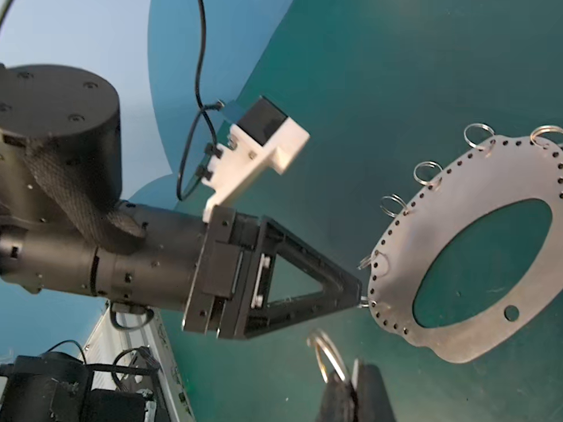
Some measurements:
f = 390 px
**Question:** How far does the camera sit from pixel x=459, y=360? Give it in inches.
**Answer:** 9.2 inches

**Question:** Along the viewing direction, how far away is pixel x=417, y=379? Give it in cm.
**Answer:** 25.4 centimetres

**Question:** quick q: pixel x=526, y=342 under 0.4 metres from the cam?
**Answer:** yep

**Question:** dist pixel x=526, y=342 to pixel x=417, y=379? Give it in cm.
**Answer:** 7.5 centimetres

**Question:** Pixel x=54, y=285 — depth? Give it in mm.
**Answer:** 238 millimetres

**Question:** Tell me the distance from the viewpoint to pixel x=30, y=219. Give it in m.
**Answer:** 0.222 metres

